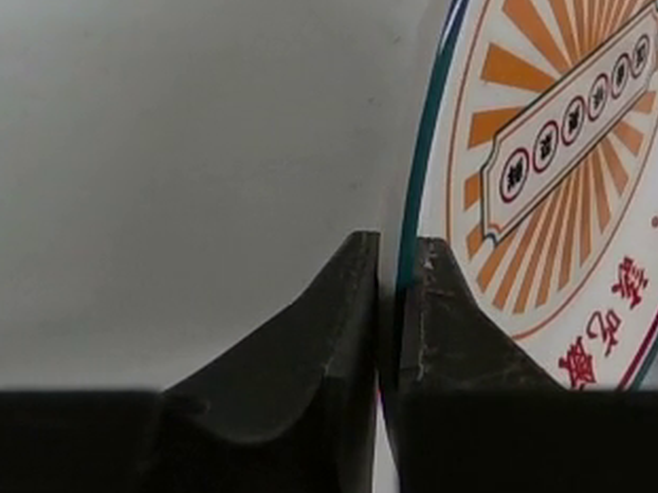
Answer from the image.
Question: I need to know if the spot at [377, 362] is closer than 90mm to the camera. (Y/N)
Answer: N

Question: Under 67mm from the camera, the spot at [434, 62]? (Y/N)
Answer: N

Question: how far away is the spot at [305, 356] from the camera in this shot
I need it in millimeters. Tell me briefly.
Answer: 91mm from the camera.

